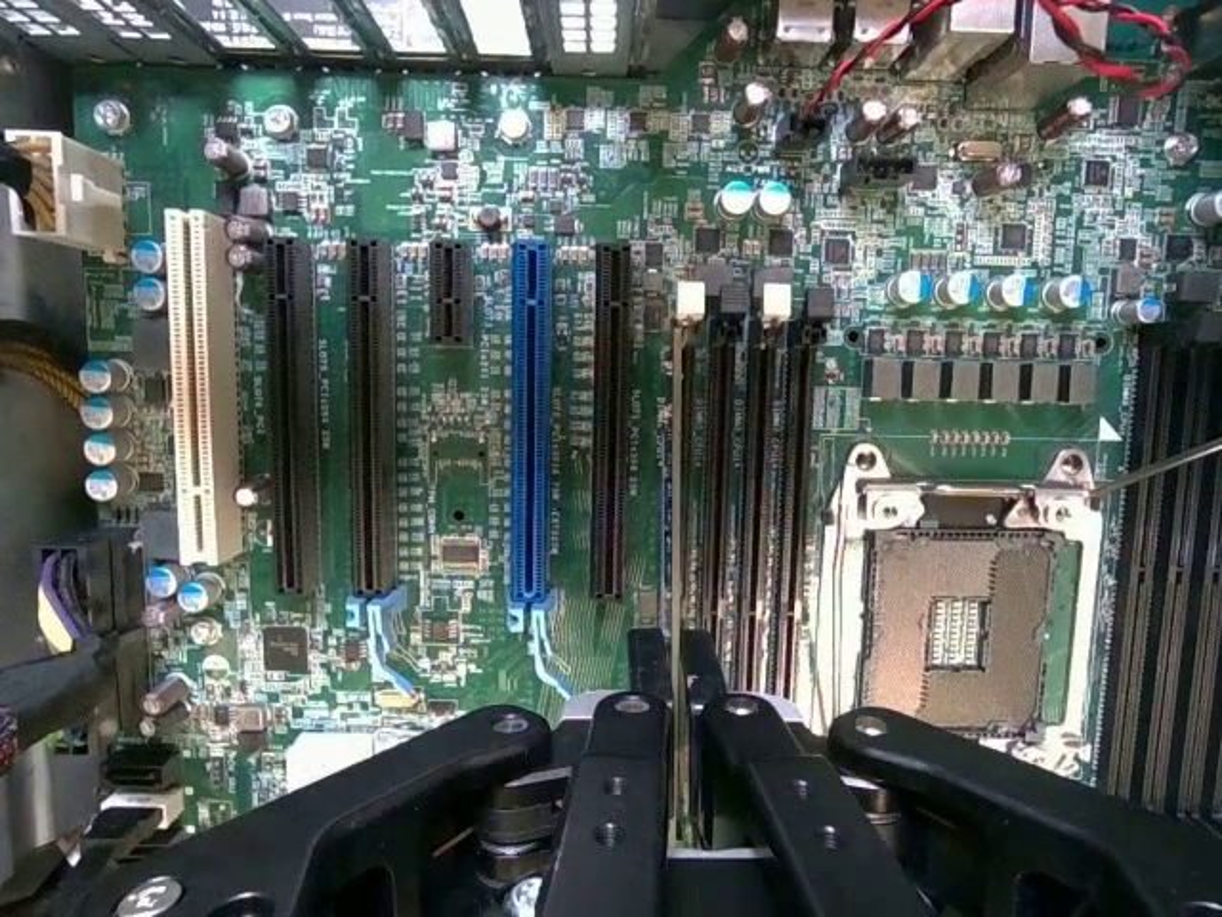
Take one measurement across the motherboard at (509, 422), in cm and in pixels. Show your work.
Physical size ~ 27.1 cm
Edge pixels: (86, 446), (1131, 389)
Size in the image = sqrt((1131 - 86)**2 + (446 - 389)**2) = 1047 px
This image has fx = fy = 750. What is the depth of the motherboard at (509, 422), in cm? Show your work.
Distance from the camera = focal length * physical size / size in the image = 750 * 27.1 / 1047 = 19.4 cm
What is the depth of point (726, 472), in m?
0.196
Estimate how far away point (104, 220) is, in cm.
17.9
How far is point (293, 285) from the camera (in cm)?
18.4
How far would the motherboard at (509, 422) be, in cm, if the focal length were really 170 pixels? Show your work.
Distance from the camera = focal length * physical size / size in the image = 170 * 27.1 / 1047 = 4.4 cm
